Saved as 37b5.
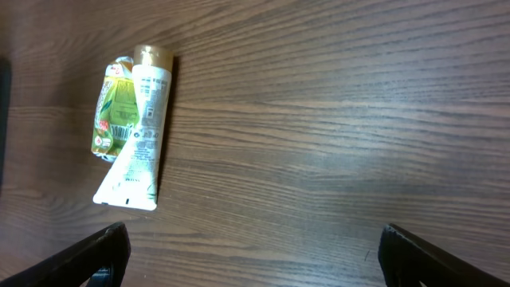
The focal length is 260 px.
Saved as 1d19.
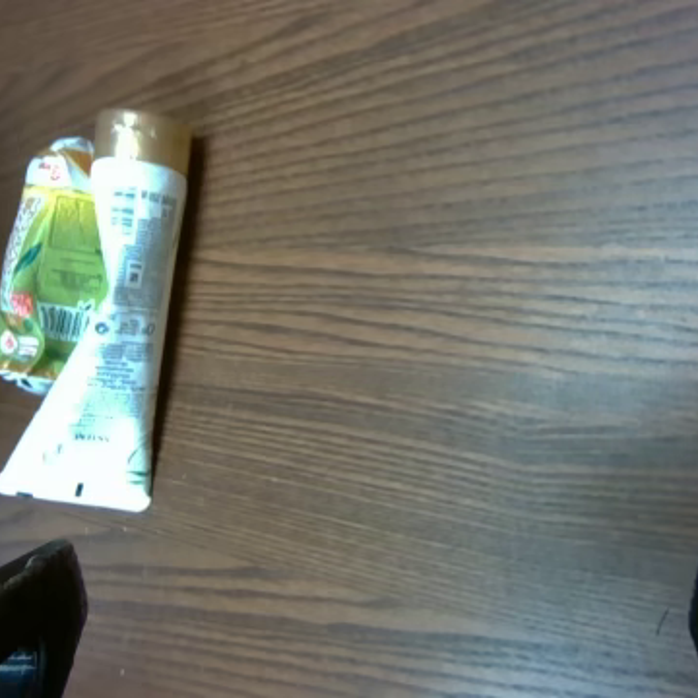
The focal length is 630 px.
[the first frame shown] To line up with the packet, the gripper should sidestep left.
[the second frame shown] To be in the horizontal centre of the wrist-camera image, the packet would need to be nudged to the right.
